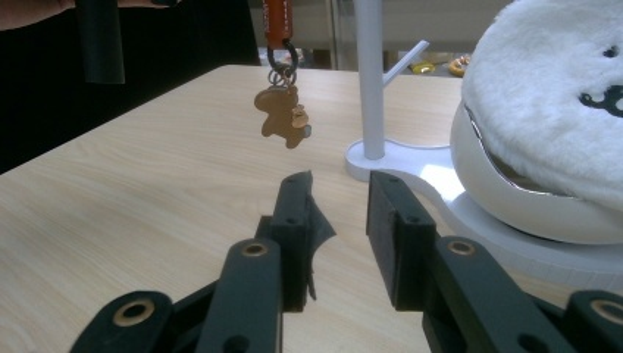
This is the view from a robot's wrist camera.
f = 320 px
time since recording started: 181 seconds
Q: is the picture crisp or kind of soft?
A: kind of soft and grainy
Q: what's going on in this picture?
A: a black gripper reaches over a light wood table where a brown animal-shaped charm hangs near a white stand and a round white thing with a fluffy top.
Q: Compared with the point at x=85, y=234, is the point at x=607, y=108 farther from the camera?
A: No.
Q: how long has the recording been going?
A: 181 seconds
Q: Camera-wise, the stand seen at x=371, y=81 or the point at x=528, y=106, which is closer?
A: The point at x=528, y=106.
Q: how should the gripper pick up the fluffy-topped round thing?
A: hold it gently by its smooth, hard sides so the fluffy top doesn't get snagged.
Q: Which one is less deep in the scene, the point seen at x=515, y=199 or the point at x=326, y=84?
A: The point seen at x=515, y=199.
